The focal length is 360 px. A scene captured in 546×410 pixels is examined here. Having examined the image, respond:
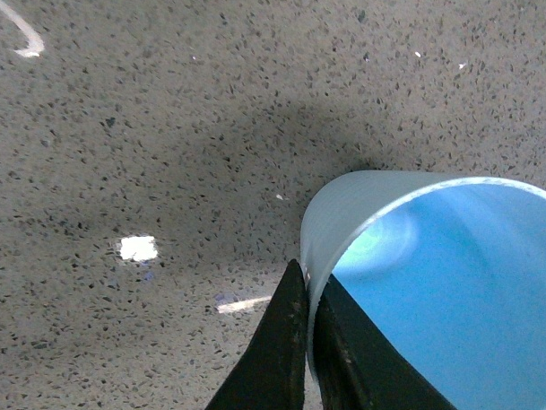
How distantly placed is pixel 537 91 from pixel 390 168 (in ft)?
0.307

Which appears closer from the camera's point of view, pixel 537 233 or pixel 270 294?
pixel 537 233

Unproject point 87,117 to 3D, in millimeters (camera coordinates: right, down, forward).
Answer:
(-74, -35, 141)

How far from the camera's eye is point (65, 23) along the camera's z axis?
0.444 feet

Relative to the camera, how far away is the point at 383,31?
0.165 m

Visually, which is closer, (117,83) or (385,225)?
(117,83)

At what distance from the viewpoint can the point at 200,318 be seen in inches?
6.47

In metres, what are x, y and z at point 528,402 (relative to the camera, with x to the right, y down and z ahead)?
(0.071, 0.055, 0.098)

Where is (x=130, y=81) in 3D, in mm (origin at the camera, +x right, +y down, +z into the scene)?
(-57, -50, 143)

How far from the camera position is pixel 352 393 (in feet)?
0.204

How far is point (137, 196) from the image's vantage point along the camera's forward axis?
0.150m

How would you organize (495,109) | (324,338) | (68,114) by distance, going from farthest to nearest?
(495,109) → (68,114) → (324,338)

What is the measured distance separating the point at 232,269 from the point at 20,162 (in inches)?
3.80

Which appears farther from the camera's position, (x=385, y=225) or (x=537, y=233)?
(x=385, y=225)

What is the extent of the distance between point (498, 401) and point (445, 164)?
11.3cm

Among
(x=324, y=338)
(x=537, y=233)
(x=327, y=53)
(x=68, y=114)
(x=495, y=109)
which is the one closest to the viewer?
(x=324, y=338)

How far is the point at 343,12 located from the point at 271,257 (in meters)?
0.115

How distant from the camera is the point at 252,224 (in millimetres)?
163

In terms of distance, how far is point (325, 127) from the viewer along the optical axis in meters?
0.164

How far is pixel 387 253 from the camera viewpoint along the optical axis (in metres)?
0.174

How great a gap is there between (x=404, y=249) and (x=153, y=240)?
0.383 ft

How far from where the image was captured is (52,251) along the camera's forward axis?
14.5cm

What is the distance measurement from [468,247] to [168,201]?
122 mm
